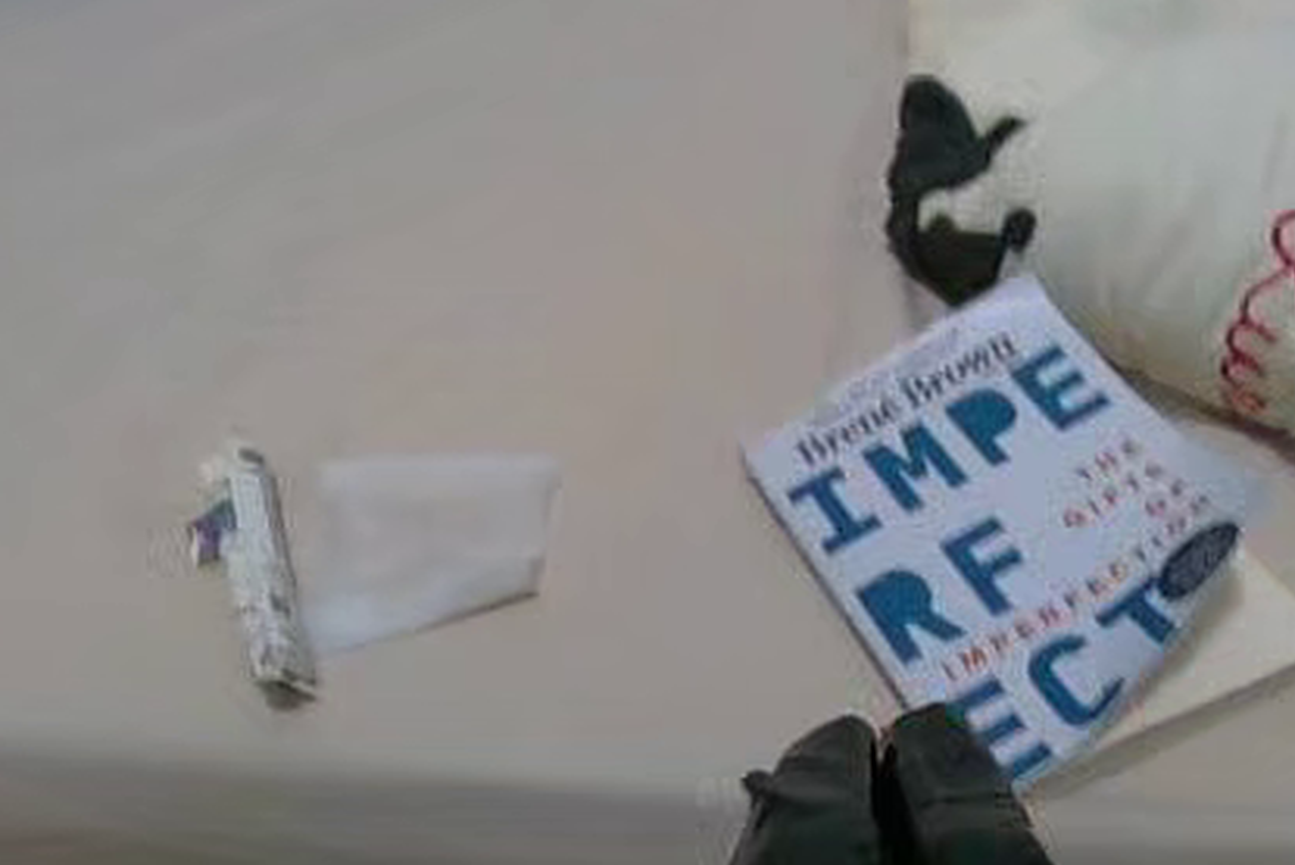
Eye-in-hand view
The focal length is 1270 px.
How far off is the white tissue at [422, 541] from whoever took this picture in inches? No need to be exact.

20

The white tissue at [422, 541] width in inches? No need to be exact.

4

